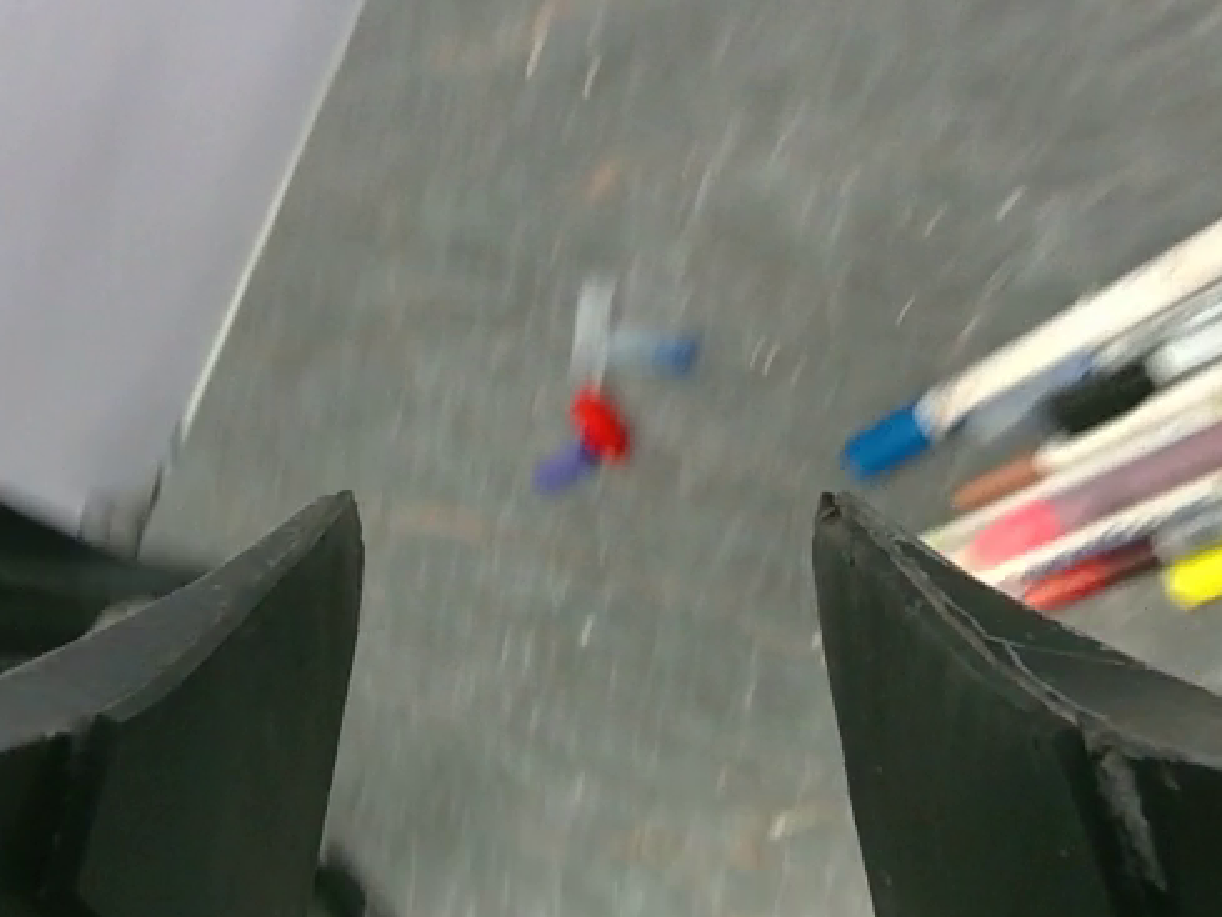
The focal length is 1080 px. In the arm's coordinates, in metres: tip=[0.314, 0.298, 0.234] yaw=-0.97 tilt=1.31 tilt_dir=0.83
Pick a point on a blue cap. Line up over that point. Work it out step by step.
Blue cap: pixel (888, 441)
Going straight down, the gripper lands at: (1095, 650)
Error right in the image ≈ -0.051 m
Error up in the image ≈ 0.070 m
Image right, in the arm's axes = (cos(yaw), sin(yaw)) = (cos(-0.97), sin(-0.97)) = (0.565, -0.825)
Image up, in the arm's axes = (-sin(yaw), cos(yaw)) = (0.825, 0.565)
Move = error right × image right + error up × image up = -0.051 × (0.565, -0.825) + 0.070 × (0.825, 0.565) = (0.029, 0.082) m
New position = tip + move = (0.314, 0.298) + (0.029, 0.082) = (0.343, 0.380) m
Length of the move = √(0.029² + 0.082²) = 0.087 m
Lined up before the move (within 0.02 m)? 0.087 ≥ 0.02, so no
